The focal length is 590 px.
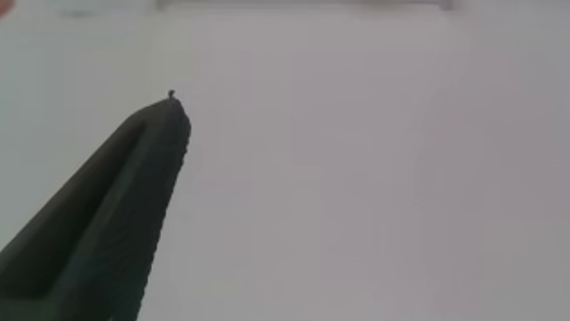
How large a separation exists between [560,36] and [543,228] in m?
0.191

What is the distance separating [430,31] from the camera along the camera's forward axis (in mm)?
433

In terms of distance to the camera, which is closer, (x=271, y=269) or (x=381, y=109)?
(x=271, y=269)

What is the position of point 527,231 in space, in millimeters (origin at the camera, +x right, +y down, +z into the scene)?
(128, 38, 295)

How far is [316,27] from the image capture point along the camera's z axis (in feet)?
1.468

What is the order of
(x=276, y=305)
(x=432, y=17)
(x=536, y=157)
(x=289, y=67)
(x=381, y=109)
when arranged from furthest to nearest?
(x=432, y=17) → (x=289, y=67) → (x=381, y=109) → (x=536, y=157) → (x=276, y=305)

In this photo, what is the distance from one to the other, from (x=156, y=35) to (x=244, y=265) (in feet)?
0.754

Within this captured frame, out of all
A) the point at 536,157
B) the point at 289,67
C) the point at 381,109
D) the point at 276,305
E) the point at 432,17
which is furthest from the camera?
the point at 432,17

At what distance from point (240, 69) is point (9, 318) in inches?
13.84

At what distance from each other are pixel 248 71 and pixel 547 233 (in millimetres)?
226

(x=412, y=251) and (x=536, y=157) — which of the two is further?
(x=536, y=157)

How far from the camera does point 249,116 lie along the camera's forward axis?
1.246 ft

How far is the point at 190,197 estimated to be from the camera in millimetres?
335

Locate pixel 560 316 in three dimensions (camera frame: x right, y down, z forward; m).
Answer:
(0.128, 0.073, 0.259)

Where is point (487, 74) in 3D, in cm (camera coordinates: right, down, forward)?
(14.1, -5.9, 39.1)

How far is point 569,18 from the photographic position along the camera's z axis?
0.431 meters

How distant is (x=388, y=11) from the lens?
45.7 cm

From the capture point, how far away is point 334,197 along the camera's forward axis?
0.324 m

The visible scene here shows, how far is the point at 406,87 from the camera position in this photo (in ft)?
1.273

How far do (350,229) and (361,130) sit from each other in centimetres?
7.8

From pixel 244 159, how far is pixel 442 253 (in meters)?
0.129

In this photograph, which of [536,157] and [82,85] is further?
[82,85]

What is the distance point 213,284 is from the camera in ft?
0.962
